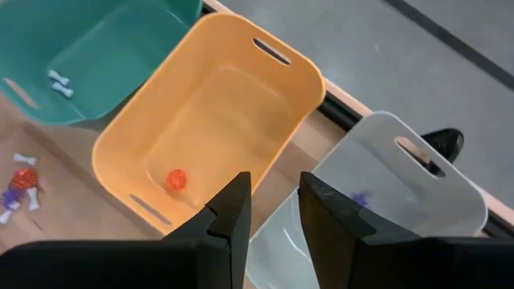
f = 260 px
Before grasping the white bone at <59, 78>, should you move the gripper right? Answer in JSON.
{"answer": false}
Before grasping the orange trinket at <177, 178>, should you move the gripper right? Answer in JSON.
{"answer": false}
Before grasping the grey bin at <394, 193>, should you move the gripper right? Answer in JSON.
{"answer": true}
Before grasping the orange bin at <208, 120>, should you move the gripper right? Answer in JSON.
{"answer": false}
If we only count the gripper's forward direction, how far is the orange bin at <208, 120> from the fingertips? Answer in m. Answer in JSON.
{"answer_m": 0.205}
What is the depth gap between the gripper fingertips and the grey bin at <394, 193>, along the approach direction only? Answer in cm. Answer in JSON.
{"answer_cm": 16.7}
